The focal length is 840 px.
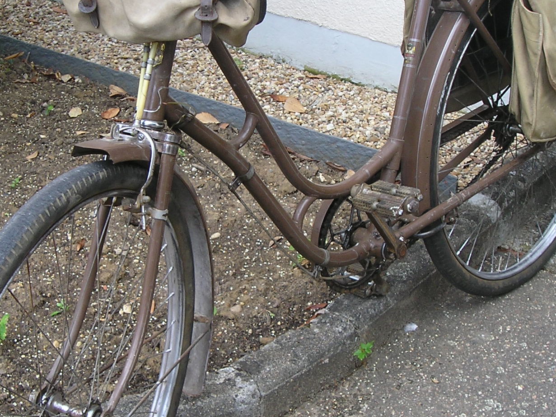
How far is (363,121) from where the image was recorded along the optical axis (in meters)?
4.00

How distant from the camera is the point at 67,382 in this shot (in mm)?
2411

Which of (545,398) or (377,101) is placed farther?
(377,101)

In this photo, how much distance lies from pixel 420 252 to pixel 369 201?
0.70 meters

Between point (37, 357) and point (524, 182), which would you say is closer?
point (37, 357)

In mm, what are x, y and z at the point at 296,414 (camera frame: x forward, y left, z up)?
(2620, -57, -640)

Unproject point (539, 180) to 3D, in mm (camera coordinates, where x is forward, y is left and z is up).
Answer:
(3505, -1079, 114)

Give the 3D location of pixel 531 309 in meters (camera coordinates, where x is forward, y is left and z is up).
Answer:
(3.11, -0.93, -0.37)

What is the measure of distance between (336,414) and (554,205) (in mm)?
1586

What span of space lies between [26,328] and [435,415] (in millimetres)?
1344

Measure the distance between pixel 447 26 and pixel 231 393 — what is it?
1.28 metres

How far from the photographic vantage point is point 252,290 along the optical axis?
3001 millimetres

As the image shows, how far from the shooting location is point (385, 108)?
4122mm

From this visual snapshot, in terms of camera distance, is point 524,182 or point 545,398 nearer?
point 545,398

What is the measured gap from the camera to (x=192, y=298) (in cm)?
222

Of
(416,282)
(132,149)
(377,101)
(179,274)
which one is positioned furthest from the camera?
(377,101)

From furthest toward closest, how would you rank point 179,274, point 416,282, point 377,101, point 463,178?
point 377,101 → point 463,178 → point 416,282 → point 179,274

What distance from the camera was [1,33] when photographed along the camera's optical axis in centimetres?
460

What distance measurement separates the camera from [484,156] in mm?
3591

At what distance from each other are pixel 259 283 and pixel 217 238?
31 centimetres

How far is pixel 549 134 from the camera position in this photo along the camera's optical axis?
270cm

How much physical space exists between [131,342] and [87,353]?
0.58 metres

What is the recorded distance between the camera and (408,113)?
2575mm
